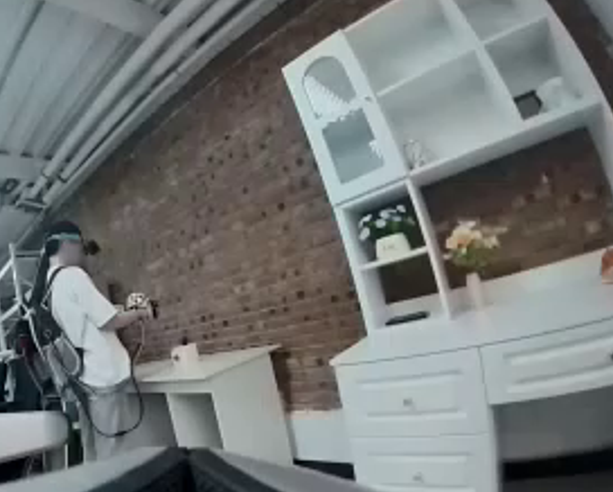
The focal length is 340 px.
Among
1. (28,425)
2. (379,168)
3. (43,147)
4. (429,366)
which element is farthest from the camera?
(43,147)

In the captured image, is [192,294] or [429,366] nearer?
[429,366]

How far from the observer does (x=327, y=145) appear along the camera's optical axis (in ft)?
4.50

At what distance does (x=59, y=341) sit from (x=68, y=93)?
2103 mm

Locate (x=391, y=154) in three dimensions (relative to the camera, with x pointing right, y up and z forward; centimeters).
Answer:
(30.9, 32.4, 126.2)

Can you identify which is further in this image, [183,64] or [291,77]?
[183,64]

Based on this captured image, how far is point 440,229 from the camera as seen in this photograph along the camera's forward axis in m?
1.50

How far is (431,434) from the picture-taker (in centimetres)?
85.8

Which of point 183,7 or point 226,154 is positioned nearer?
point 183,7

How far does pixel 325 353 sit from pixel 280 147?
1.10 m

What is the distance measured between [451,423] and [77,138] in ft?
9.00

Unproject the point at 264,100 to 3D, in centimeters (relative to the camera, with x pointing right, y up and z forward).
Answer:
(-20.3, 82.7, 188.5)

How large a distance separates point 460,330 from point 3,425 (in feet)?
3.52

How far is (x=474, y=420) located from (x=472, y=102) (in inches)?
45.33

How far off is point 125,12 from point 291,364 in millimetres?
2285

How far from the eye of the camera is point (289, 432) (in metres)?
1.74

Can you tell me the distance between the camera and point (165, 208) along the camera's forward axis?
2.23 m

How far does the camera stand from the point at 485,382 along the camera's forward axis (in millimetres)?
804

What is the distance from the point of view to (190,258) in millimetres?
2122

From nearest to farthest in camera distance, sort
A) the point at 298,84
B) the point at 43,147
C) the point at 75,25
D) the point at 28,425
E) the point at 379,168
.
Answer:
the point at 28,425
the point at 379,168
the point at 298,84
the point at 75,25
the point at 43,147

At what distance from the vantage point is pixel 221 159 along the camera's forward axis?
6.609 ft

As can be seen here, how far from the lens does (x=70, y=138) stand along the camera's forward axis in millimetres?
2099

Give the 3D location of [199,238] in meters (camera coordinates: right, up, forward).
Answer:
(-0.668, 0.056, 2.089)
